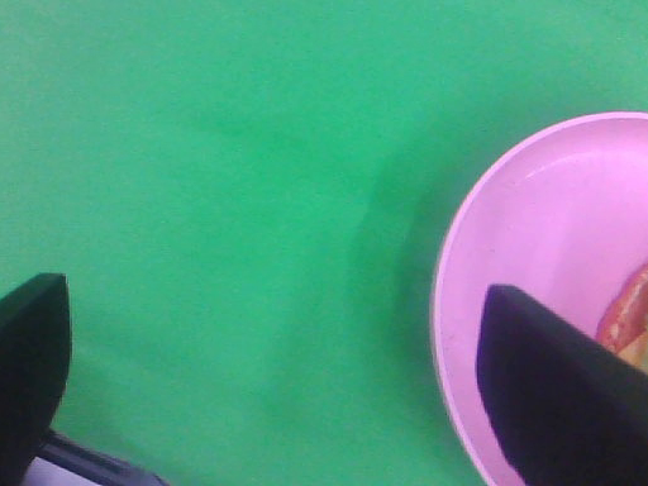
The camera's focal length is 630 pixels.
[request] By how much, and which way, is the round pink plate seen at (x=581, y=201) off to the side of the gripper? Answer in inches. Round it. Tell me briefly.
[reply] Around 6 inches to the right.
